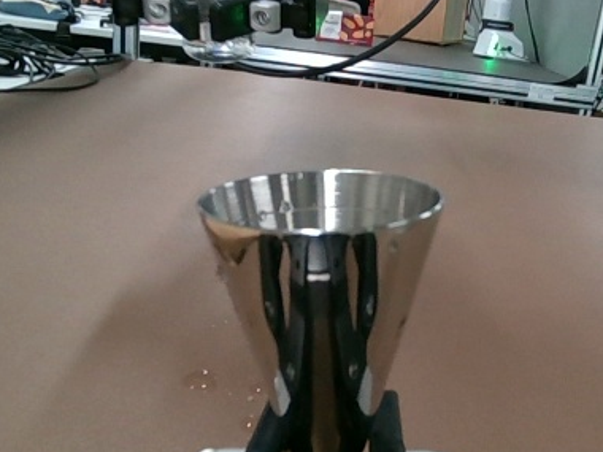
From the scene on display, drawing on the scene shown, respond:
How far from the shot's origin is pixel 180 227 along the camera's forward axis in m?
0.47

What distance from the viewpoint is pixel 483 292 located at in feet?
1.35

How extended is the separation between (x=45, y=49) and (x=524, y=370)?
41.06 inches

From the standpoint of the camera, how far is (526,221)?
22.02 inches

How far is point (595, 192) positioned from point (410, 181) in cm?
62.6

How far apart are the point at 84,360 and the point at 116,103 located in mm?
634

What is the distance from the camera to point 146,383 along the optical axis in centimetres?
29.7

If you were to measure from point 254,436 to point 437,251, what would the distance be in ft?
1.15

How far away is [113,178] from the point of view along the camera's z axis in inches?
22.47

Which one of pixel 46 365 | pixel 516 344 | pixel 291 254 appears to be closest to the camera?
pixel 291 254

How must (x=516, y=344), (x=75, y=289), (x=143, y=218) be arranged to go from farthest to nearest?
(x=143, y=218) → (x=75, y=289) → (x=516, y=344)

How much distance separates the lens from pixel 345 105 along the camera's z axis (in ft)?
3.42

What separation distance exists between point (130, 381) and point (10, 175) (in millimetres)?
330

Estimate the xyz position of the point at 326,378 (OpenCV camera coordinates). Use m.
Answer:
(0.005, 0.027, 0.113)

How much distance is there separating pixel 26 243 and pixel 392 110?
747mm

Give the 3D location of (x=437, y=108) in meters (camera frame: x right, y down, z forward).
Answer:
(0.255, -0.221, 1.125)

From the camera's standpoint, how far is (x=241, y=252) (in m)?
0.10

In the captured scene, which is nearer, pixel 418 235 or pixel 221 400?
pixel 418 235

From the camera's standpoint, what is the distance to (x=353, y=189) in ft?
0.45

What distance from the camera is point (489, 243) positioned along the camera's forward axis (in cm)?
49.8

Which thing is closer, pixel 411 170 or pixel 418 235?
pixel 418 235

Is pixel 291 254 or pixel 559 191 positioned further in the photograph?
pixel 559 191

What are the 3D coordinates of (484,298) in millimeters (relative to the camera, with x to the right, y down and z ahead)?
(123, 49, 404)
